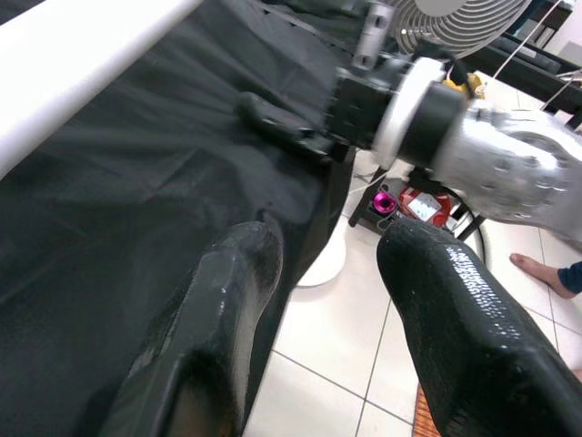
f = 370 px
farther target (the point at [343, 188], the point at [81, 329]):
the point at [343, 188]
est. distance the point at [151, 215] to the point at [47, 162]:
2 inches
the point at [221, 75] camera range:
11 inches
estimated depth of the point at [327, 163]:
10 inches
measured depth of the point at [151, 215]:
7 inches
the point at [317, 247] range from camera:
10 inches
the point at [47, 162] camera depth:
7 inches
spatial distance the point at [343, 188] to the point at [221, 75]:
5 inches
